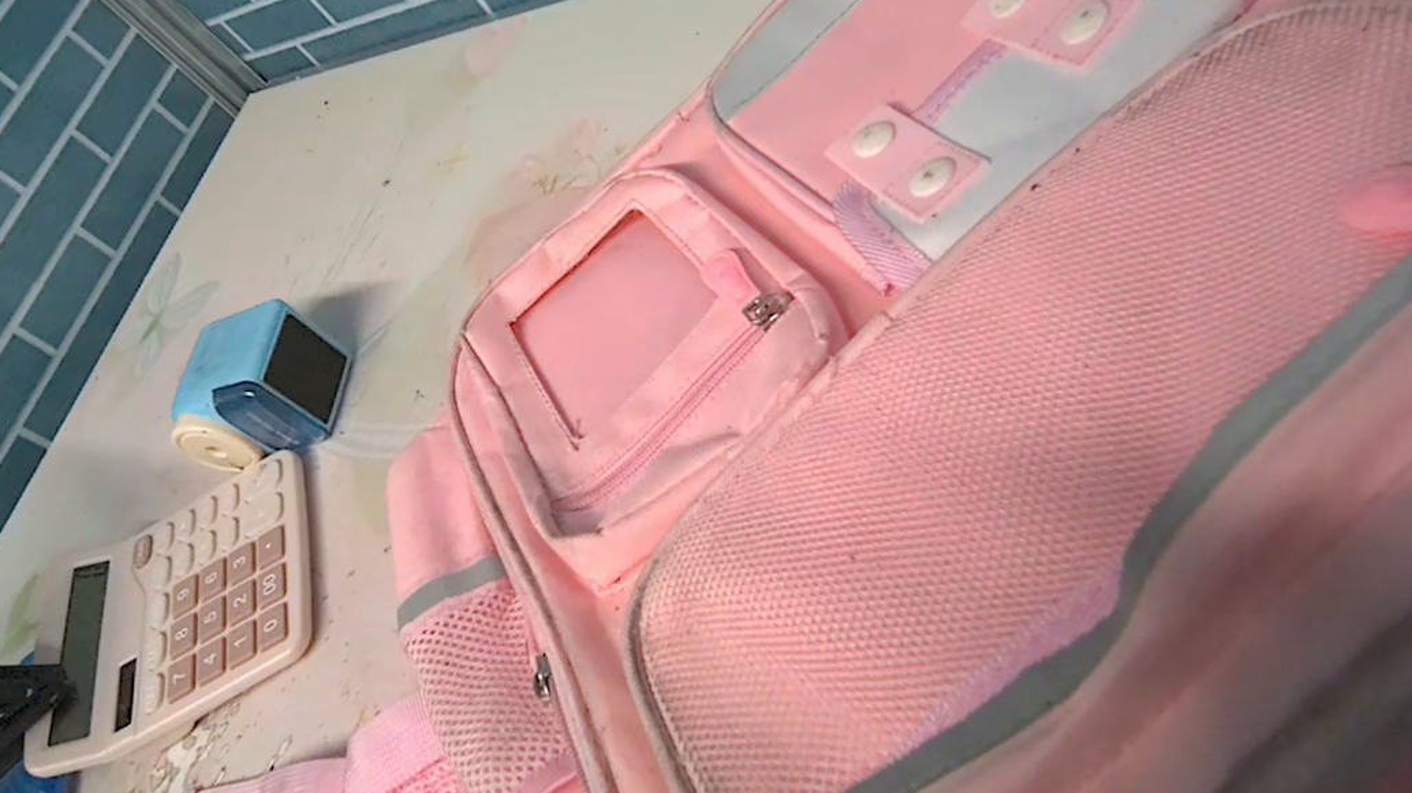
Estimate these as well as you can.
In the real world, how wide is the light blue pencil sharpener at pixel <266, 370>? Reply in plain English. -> Edge to edge, the light blue pencil sharpener at pixel <266, 370> spans 8.2 cm.
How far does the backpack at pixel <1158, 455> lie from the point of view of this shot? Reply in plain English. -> The backpack at pixel <1158, 455> appears at a camera distance of 17.2 cm.
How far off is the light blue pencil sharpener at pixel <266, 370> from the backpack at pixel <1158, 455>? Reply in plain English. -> The straight-line distance between the backpack at pixel <1158, 455> and the light blue pencil sharpener at pixel <266, 370> is 40.3 cm.
